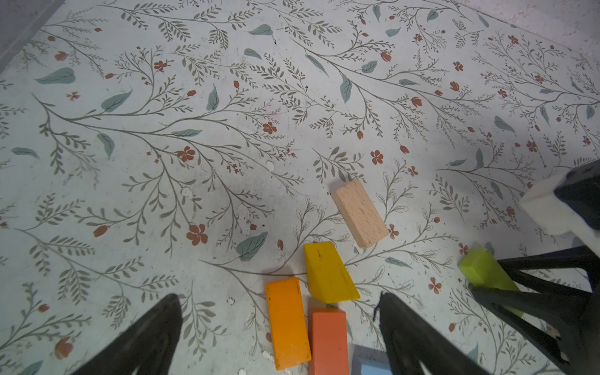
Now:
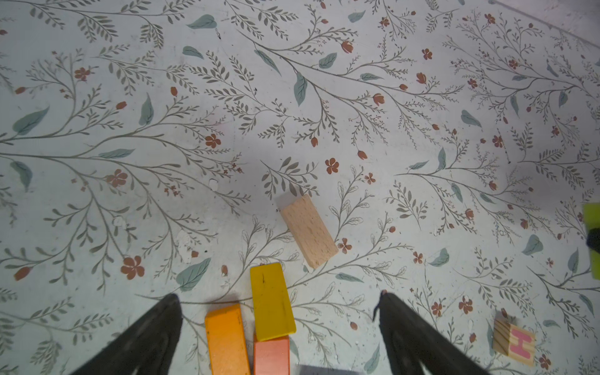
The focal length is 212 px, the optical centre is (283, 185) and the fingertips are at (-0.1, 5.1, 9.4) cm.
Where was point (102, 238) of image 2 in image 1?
[171, 206]
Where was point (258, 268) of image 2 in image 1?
[312, 245]
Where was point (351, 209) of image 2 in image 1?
[396, 198]
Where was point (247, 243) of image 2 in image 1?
[300, 221]
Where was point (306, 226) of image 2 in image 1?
[358, 207]
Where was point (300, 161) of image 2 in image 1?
[347, 150]
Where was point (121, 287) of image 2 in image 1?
[186, 252]
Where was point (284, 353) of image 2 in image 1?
[342, 326]
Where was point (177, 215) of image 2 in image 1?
[238, 191]
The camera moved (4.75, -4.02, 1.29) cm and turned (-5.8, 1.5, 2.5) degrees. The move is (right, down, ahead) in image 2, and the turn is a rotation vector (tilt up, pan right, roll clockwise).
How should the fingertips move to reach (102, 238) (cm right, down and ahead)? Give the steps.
In image 1: (171, 206)
Lens distortion: small
With the camera's turn undone = (171, 206) rotated by (5.8, -1.5, -2.5) degrees = (165, 190)
Shift in x = 165 - 102 = 63 px
Pixels from centre = 165 - 283 = -118 px
Depth = (focal length * move right - pixels from centre * move ahead) / shift = (212 * 4.75 - (-118) * 1.29) / 63 = (1007 - (-152.22)) / 63 = 1159.22 / 63 = 18.4 cm
Right of the camera ~ -15.7 cm
Down from the camera ~ 4.4 cm
From the fingertips = (right, down, depth) - fingertips = (-15.7, 4.4, 18.4) - (-0.1, 5.1, 9.4) = (-15.6, -0.7, 9.0) cm
Between the fingers? no
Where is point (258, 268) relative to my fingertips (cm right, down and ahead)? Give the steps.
In image 1: (312, 245)
Lens distortion: small
With the camera's turn undone = (312, 245) rotated by (5.8, -1.5, -2.5) degrees = (308, 221)
Shift in x = 308 - 258 = 50 px
Pixels from centre = 308 - 283 = 25 px
Depth = (focal length * move right - pixels from centre * move ahead) / shift = (212 * 4.75 - 25 * 1.29) / 50 = (1007 - 32.25) / 50 = 974.75 / 50 = 19.5 cm
Right of the camera ~ -2.3 cm
Down from the camera ~ 7.2 cm
From the fingertips = (right, down, depth) - fingertips = (-2.3, 7.2, 19.5) - (-0.1, 5.1, 9.4) = (-2.2, 2.1, 10.1) cm
Between the fingers? no
